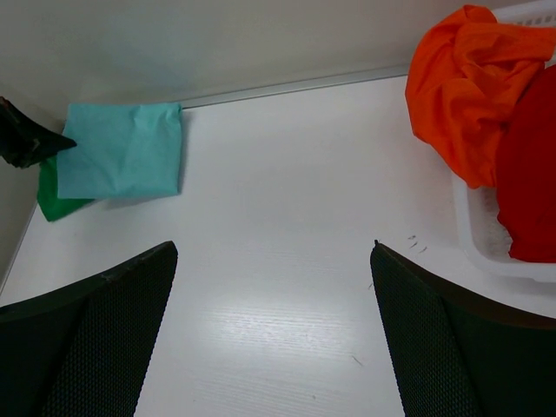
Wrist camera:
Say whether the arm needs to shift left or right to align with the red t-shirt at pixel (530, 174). right
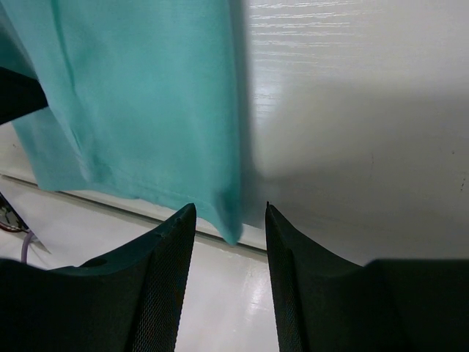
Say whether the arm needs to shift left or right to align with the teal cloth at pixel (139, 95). left
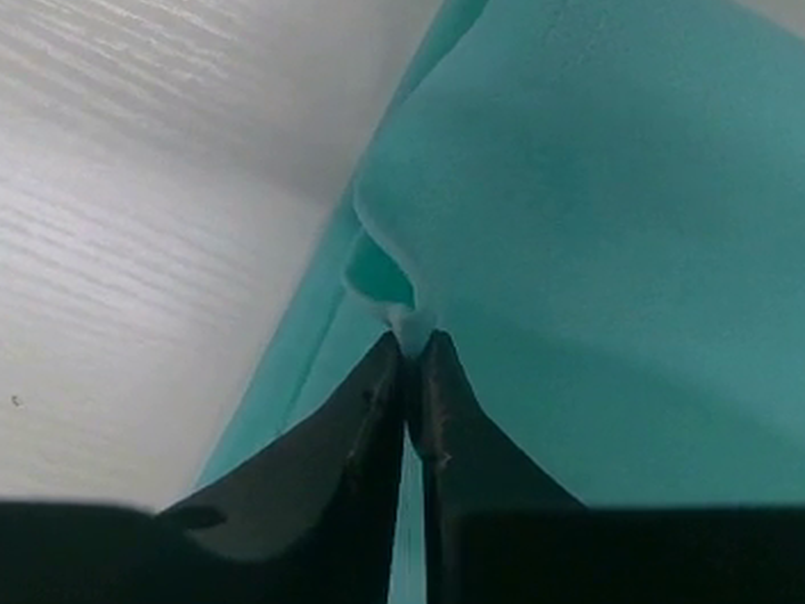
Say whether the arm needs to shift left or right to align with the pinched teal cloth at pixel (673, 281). right
